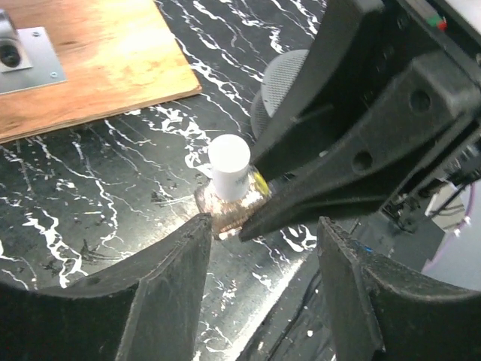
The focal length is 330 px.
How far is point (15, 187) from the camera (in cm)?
36.9
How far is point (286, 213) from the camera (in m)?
0.159
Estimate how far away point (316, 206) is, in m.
0.162
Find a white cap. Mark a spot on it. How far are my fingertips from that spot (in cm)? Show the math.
Where the fingertips would meet: at (262, 222), depth ≈ 14.9 cm
White cap: at (228, 150), depth ≈ 12.3 cm
Ahead = object depth − fingertip depth = 12.3 − 14.9 = -2.6 cm
Right of the fingertips ≈ -1.3 cm
Down from the fingertips ≈ -3.0 cm
Total distance = √(ahead² + right² + down²) = √((-2.6)² + (-1.3)² + (-3.0)²) = 4.2 cm
